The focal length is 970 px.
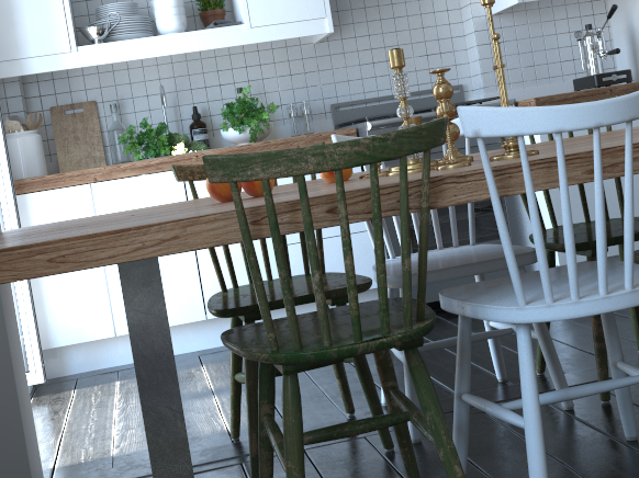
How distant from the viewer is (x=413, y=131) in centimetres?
176

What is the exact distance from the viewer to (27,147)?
4.18 m

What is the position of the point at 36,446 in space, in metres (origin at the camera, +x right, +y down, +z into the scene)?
(-0.77, 0.56, 2.64)

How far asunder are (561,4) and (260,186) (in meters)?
3.08

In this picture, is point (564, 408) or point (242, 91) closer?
point (564, 408)

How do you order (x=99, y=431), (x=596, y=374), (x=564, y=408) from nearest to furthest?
1. (x=564, y=408)
2. (x=596, y=374)
3. (x=99, y=431)

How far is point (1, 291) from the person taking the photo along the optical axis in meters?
2.44

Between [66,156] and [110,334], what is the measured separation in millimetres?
942

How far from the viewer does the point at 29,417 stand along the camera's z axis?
8.47 feet

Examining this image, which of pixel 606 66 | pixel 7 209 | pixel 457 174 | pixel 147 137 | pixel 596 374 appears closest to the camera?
pixel 457 174

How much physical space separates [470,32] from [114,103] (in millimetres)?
1811

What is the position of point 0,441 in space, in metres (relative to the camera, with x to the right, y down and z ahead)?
(-0.80, 0.51, 2.44)

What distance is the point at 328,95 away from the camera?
190 inches

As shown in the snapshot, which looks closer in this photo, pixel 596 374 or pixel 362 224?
pixel 596 374

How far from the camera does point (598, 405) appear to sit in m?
2.67

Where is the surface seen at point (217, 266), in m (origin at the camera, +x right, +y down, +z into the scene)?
(-0.29, 0.08, 2.78)

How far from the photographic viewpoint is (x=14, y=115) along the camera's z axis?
4.31m

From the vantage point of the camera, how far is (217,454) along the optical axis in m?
2.73

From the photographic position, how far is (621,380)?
2129 mm

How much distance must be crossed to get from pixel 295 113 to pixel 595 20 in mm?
1622

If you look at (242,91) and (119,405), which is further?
(242,91)

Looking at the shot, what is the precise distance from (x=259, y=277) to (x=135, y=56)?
8.97 ft

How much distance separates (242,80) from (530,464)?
10.5ft
